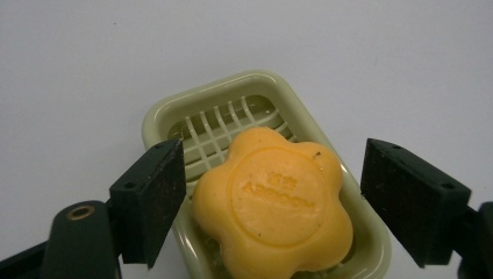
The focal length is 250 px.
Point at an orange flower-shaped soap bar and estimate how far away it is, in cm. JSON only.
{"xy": [269, 210], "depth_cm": 9.1}
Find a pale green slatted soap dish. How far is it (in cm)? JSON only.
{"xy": [250, 100], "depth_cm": 15.3}
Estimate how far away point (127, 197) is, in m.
0.063
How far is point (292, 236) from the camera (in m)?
0.088
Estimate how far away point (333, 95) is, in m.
0.182
